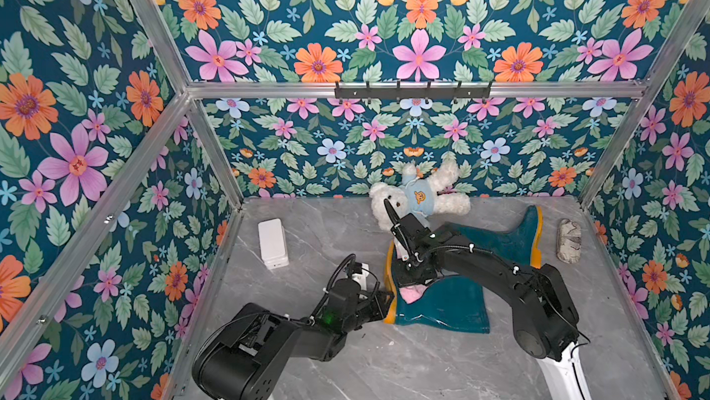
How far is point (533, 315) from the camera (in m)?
0.552
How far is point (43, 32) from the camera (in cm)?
59.2
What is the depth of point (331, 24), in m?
0.836
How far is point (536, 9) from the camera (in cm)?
81.6
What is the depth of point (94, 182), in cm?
69.8
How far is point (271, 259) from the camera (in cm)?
104.0
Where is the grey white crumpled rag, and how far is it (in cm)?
(568, 237), 107.6 cm
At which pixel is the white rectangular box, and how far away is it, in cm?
(272, 233), 107.5 cm
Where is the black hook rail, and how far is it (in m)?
(429, 92), 0.935 m
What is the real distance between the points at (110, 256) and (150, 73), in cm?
43.3
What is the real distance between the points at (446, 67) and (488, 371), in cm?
75.6
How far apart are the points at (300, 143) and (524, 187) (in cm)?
74.5
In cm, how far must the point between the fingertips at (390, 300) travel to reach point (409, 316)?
6.4
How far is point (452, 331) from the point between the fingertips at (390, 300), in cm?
17.8
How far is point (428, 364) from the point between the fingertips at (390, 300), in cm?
17.9
